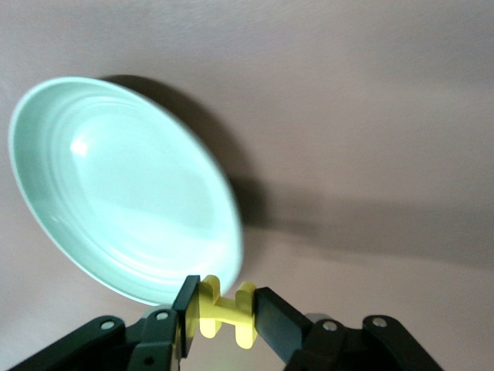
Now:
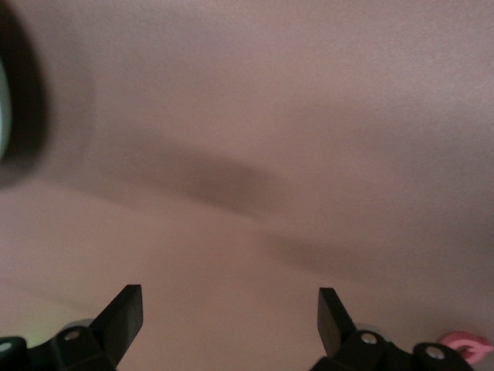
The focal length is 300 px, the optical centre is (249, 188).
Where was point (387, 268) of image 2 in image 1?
out of view
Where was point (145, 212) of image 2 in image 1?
[381, 305]
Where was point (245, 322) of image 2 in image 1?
out of view
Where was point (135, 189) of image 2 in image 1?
[370, 284]
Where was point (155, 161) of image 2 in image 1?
[399, 257]
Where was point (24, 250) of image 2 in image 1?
hidden
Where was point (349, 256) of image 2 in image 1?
out of view
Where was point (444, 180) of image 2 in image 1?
out of view
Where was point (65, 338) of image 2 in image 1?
on the gripper
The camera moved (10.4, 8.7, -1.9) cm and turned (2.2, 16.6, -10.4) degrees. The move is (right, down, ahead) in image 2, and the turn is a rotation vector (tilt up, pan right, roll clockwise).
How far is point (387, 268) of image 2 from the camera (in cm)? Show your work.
Match in image 1: out of view, so can't triangulate
Depth by eye: about 24.8 cm
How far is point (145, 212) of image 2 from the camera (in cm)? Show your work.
Match in image 1: (381, 305)
Lens distortion: small
Without the rotation = (381, 305) rotated by (-2.2, -16.6, 10.4) degrees = (266, 323)
Parallax in x = 266 - 145 = 121 px
Pixels from centre = 266 - 249 = 17 px
Depth = (focal length * move right - pixels from centre * move ahead) / parallax = (300 * 10.4 - 17 * (-1.9)) / 121 = (3120 - (-32.3)) / 121 = 3152.3 / 121 = 26.1 cm
